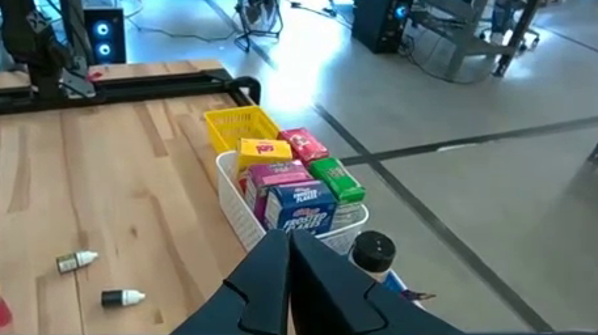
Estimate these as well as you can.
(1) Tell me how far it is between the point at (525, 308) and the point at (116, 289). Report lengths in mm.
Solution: Around 1678 mm.
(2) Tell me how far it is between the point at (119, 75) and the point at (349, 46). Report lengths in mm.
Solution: Around 3000 mm.
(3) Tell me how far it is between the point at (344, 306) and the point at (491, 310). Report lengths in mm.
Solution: Around 1831 mm.
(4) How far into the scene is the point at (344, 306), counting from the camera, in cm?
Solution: Around 6.7 cm.
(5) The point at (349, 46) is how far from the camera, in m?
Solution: Around 3.672 m.
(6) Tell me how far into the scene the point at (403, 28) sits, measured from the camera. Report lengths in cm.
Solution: Around 357.0 cm.
